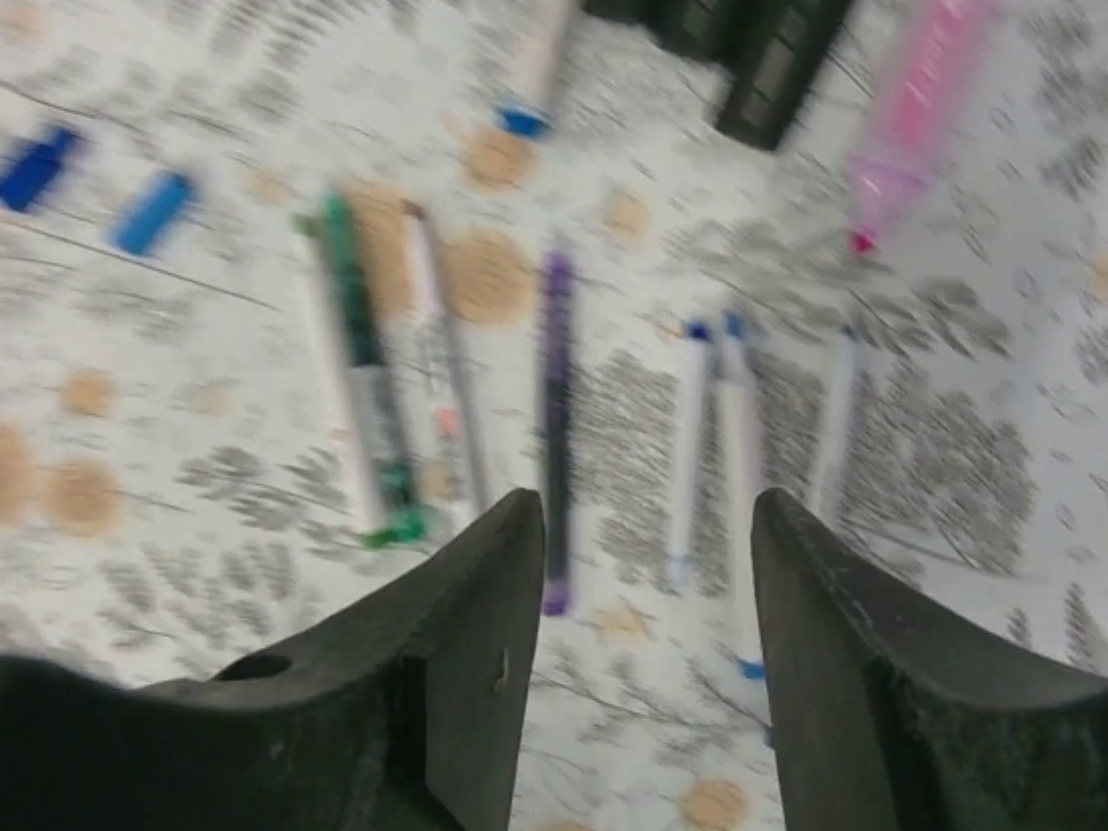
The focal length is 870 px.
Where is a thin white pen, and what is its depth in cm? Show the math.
Position in the image: (697, 342)
Opposite edges: (681, 591), (697, 322)
Apparent size = √((697 − 681)² + (591 − 322)²) = 269 px
Real size ≈ 8.5 cm
Distance = focal length × real size / apparent size = 870 × 8.5 / 269 = 27.5 cm
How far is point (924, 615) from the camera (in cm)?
9.0
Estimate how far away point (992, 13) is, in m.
0.247
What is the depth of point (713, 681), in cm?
27.9
